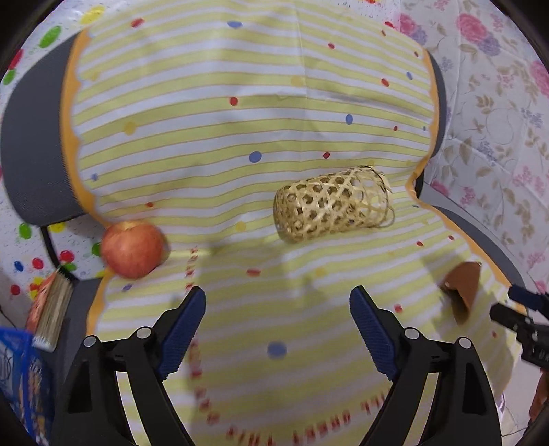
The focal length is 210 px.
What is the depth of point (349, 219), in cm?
23.5
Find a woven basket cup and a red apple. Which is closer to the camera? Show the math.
Woven basket cup: at (340, 202), depth: about 22.5 cm
Red apple: at (132, 246), depth: about 19.5 cm
Comparison: 19.5 < 22.5
Closer: red apple
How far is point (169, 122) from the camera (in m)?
0.167
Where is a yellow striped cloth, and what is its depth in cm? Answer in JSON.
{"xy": [195, 107], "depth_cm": 16.7}
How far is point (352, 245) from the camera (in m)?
0.258
